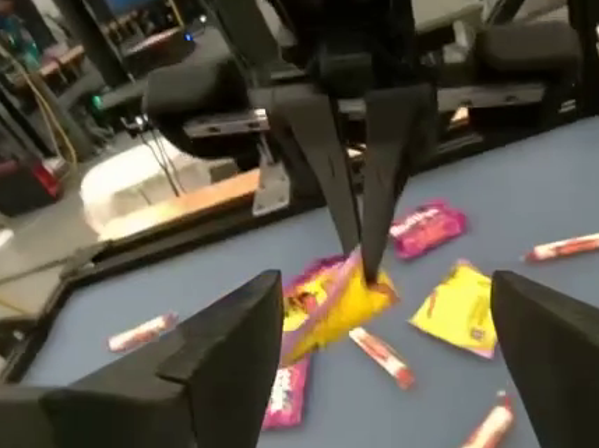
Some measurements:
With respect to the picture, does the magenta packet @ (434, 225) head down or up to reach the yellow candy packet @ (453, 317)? down
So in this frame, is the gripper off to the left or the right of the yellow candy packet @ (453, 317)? left
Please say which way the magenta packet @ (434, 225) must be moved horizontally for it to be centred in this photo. left
